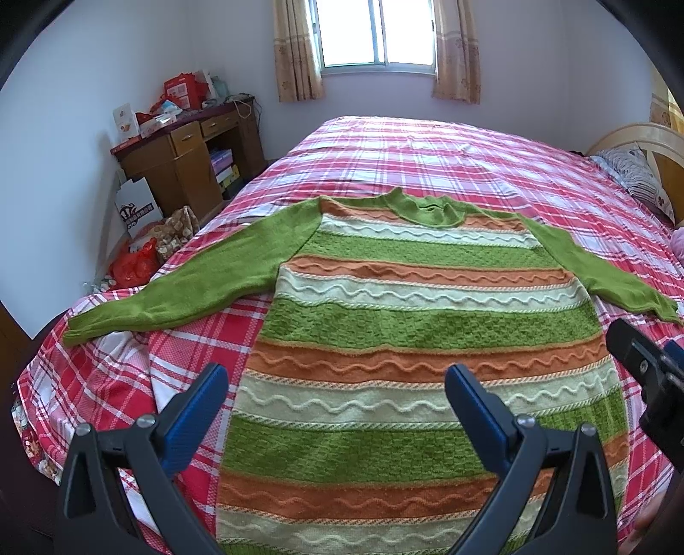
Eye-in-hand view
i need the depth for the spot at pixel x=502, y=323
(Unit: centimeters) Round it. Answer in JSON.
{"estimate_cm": 22}
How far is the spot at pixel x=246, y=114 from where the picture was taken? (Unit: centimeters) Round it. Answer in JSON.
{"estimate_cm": 166}
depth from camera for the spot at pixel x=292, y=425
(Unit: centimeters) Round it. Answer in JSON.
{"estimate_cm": 19}
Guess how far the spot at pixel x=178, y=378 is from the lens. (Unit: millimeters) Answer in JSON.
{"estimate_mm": 219}
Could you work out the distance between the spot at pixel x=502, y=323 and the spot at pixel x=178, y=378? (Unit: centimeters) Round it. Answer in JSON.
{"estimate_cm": 33}
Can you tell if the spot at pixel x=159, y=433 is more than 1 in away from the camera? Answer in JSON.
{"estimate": true}
